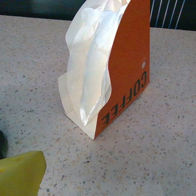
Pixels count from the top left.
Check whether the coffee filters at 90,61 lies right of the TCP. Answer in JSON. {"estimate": false}
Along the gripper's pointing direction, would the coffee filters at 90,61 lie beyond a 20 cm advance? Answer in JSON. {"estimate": false}
